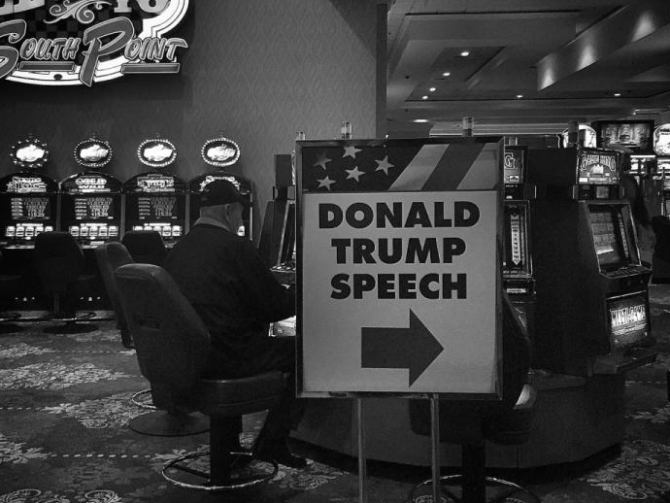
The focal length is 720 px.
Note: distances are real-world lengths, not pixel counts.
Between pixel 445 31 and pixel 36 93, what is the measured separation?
537 cm

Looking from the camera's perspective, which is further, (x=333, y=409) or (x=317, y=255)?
(x=333, y=409)

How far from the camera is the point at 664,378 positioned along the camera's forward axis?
4643mm

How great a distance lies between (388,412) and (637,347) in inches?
42.9

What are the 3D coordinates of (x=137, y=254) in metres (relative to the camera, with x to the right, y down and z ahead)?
(-1.71, 0.03, 6.19)

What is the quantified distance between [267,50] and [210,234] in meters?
4.93

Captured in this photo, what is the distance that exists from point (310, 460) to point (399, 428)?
0.45 m

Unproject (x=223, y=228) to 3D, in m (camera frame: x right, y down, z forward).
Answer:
(-0.41, -0.09, 2.68)

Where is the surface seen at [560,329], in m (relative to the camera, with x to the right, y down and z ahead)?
(0.92, 0.32, 3.01)

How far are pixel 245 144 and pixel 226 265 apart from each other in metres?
4.88

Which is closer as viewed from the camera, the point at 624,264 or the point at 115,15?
the point at 624,264

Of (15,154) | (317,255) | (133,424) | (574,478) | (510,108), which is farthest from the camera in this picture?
(510,108)

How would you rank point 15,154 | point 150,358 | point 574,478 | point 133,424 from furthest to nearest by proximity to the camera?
1. point 15,154
2. point 133,424
3. point 574,478
4. point 150,358

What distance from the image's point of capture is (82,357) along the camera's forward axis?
201 inches

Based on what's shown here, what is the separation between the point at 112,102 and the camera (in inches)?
284

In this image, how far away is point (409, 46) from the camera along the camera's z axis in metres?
10.5

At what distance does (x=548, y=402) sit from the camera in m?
2.93

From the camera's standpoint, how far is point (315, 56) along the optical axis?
705cm

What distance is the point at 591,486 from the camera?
2844 millimetres

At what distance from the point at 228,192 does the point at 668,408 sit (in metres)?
2.68

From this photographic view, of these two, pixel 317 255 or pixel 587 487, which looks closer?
pixel 317 255

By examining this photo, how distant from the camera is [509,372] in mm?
2111

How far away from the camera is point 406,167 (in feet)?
5.00
